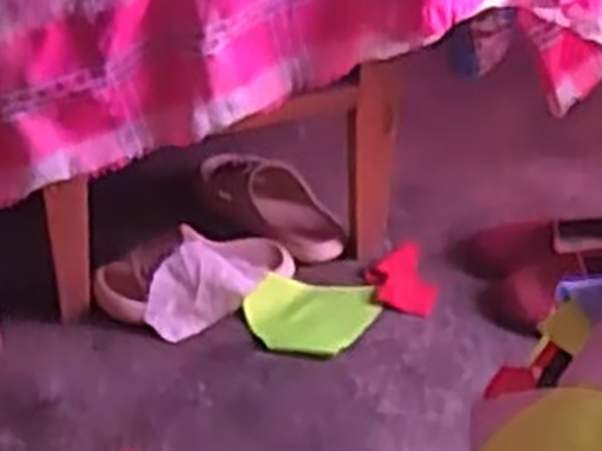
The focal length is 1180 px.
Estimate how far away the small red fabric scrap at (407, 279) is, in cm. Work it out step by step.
Opposite edges: (393, 248), (426, 316)
True size ≈ 7.9 cm
Size in pixels = sqrt((426 - 393)^2 + (316 - 248)^2) = 76 px
Depth = focal length * true size / size in pixels = 1180 * 7.9 / 76 = 122.7 cm
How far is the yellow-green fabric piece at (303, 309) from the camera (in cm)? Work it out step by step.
Opposite edges: (241, 305), (374, 322)
True size ≈ 13.3 cm
Size in pixels = sqrt((374 - 241)^2 + (322 - 305)^2) = 134 px
Depth = focal length * true size / size in pixels = 1180 * 13.3 / 134 = 117.1 cm
